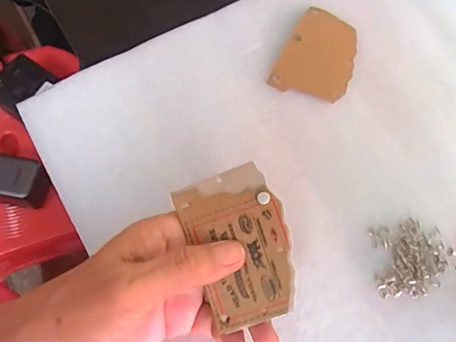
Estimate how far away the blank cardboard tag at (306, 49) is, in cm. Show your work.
Endpoints: (317, 8), (285, 91)
Physical size: about 6.9 cm
Apparent size = sqrt((317 - 285)^2 + (91 - 8)^2) = 89 px
Focal length: about 430 px
Distance from the camera = focal length * physical size / apparent size = 430 * 6.9 / 89 = 33.3 cm
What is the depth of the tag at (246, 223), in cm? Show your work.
Endpoints: (218, 174), (267, 321)
Physical size: about 8.6 cm
Apparent size = sqrt((267 - 218)^2 + (321 - 174)^2) = 155 px
Distance from the camera = focal length * physical size / apparent size = 430 * 8.6 / 155 = 23.9 cm
